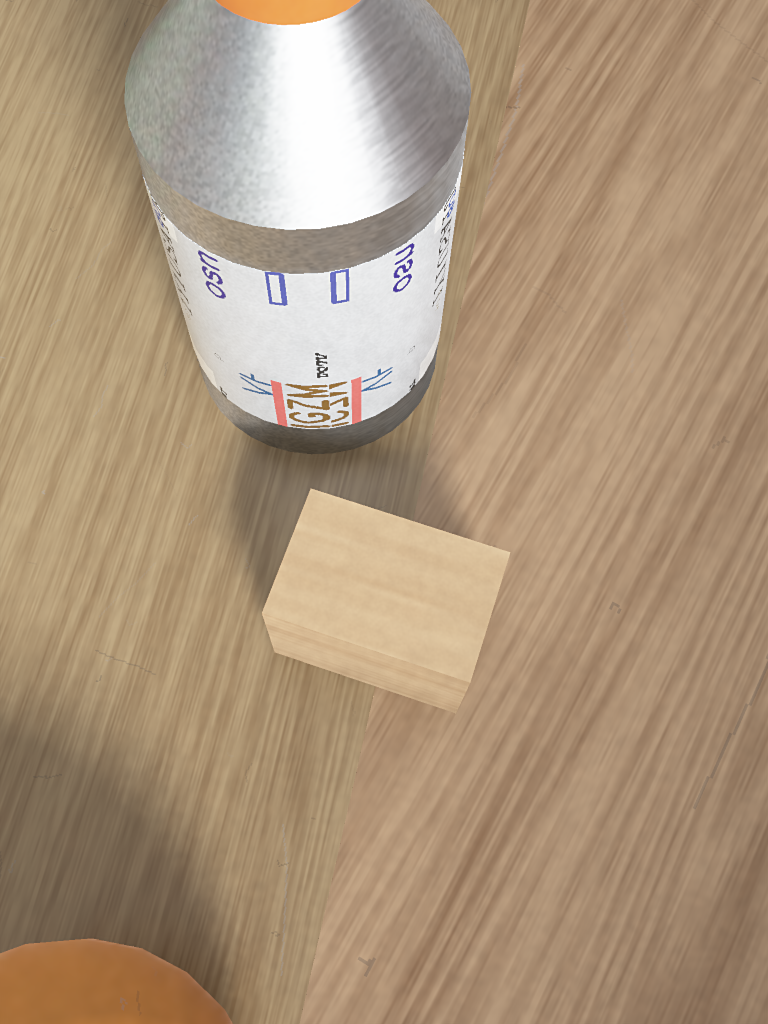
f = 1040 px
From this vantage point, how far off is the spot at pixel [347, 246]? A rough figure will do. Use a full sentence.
The distance from the camera to the spot at pixel [347, 246] is 0.19 m.
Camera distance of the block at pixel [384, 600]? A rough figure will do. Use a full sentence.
Judging by eye, the block at pixel [384, 600] is 0.22 m from the camera.
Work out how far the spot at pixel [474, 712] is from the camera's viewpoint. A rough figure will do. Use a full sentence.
The depth of the spot at pixel [474, 712] is 0.24 m.
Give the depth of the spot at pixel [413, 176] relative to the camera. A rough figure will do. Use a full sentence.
The range from the camera to the spot at pixel [413, 176] is 0.18 m.
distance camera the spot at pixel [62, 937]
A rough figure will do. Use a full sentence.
The spot at pixel [62, 937] lies at roughly 0.22 m from the camera.
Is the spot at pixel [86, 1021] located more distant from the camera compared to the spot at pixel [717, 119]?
no
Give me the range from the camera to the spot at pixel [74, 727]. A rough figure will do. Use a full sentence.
The distance between the lens and the spot at pixel [74, 727] is 0.24 m.
